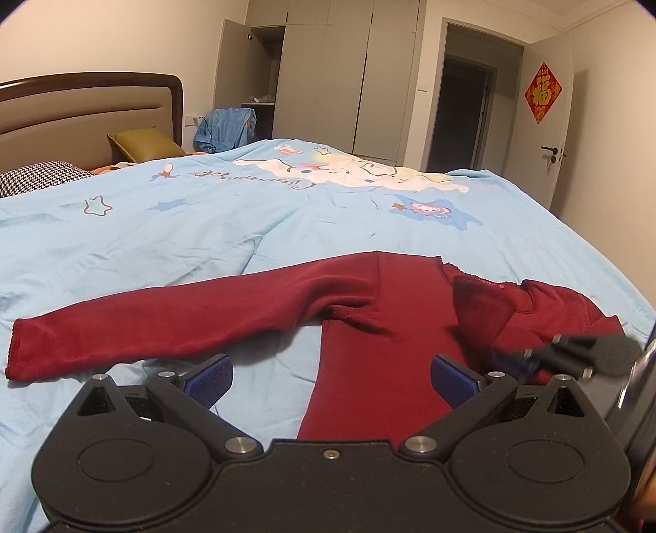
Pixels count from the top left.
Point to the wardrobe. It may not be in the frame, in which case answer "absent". column 328, row 74
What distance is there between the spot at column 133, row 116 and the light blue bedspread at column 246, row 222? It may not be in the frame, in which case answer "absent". Best guess: 1.59 m.
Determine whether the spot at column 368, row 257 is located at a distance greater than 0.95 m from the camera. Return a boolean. false
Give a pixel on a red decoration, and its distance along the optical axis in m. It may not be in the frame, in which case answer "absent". column 543, row 92, 1.70 m
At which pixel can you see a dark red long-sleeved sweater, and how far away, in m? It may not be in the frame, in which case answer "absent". column 369, row 340, 0.30 m
